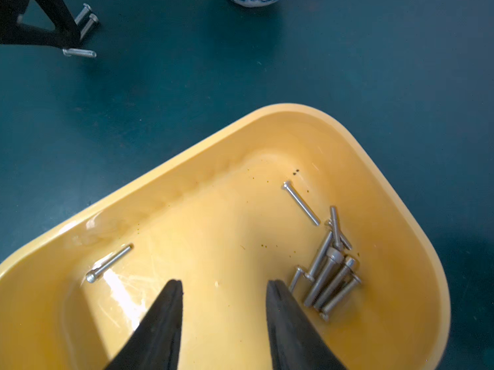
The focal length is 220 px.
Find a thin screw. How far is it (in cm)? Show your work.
Location: (349, 267)
Opposite edges: (320, 308), (354, 258)
Size in pixels = sqrt((354 - 320)**2 + (308 - 258)**2) = 60 px
True size ~ 4.7 cm
Depth = focal length * true size / size in pixels = 220 * 4.7 / 60 = 17.2 cm
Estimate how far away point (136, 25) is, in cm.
24.6
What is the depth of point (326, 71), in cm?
24.6
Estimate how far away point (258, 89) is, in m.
0.234
